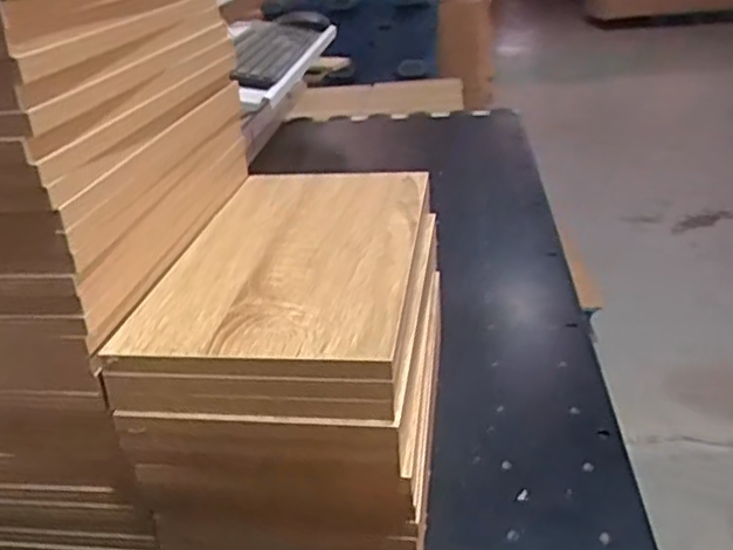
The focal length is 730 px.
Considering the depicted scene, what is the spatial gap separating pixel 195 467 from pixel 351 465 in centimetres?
11.4

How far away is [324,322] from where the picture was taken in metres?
0.504

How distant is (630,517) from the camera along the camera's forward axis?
60.4cm

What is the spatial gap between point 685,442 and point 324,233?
1.696 meters

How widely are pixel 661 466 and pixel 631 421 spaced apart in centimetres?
17.8

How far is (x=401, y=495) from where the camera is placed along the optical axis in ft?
1.653

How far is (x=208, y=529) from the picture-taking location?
55.2cm

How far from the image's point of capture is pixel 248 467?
1.683 feet

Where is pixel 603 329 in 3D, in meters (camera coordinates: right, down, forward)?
(0.737, 0.168, 2.294)

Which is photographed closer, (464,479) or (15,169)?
(15,169)

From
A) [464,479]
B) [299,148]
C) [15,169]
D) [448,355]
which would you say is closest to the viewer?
[15,169]

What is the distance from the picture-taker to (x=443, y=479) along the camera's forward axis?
0.668 meters

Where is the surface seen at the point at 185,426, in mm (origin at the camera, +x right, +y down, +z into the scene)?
(-123, 103, 500)

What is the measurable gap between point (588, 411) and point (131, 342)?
458 millimetres

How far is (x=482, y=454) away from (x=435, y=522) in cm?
9.6

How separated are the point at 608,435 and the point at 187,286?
414 millimetres

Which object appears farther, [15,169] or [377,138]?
[377,138]

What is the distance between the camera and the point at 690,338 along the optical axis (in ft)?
7.179

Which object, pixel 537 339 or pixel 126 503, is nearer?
pixel 126 503

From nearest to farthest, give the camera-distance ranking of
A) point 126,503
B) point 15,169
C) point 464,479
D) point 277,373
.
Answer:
1. point 15,169
2. point 277,373
3. point 126,503
4. point 464,479

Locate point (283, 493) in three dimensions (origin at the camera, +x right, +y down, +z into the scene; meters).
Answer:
(-0.059, 0.154, 0.523)

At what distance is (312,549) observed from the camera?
1.801 ft

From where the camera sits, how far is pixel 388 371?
0.463 metres
